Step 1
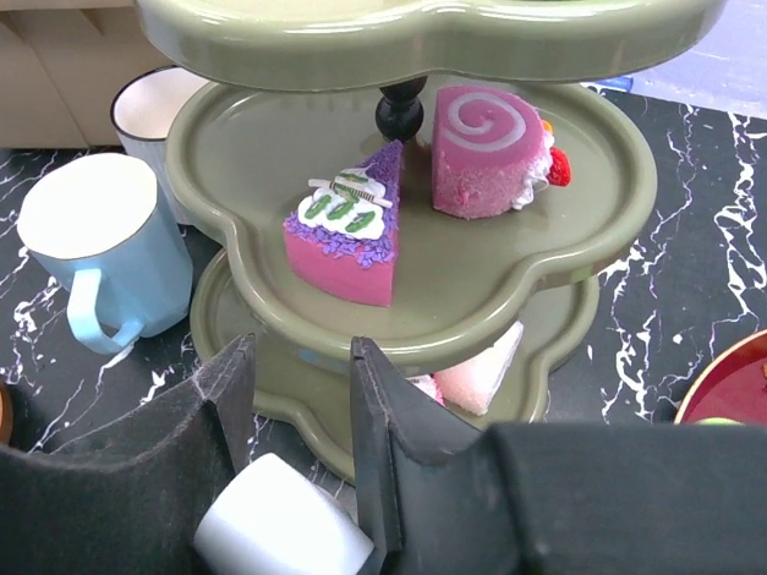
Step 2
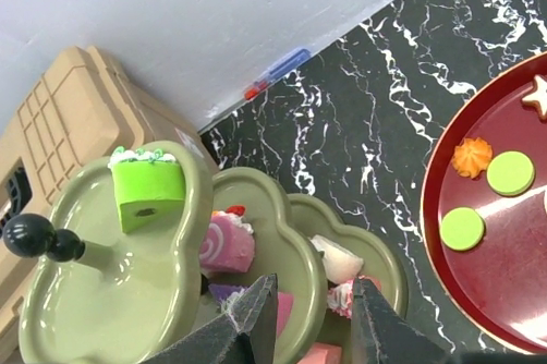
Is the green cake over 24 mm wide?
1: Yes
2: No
1: Yes
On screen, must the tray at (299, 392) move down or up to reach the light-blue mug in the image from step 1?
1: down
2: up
2: up
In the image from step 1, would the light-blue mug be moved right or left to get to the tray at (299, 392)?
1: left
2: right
2: right
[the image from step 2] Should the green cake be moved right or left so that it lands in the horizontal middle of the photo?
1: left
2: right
2: right
